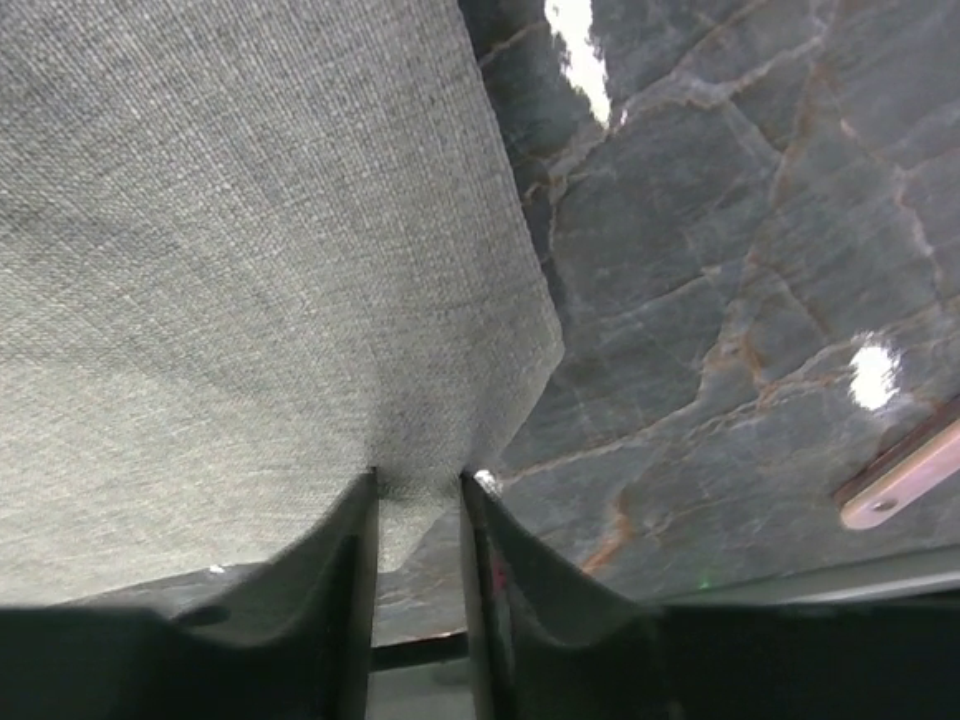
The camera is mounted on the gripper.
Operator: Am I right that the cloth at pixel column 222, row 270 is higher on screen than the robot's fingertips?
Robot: Yes.
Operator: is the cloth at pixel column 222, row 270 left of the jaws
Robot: Yes.
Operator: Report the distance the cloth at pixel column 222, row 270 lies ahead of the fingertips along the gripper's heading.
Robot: Roughly 0.018 m.
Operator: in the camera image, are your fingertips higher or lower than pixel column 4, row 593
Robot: Higher.
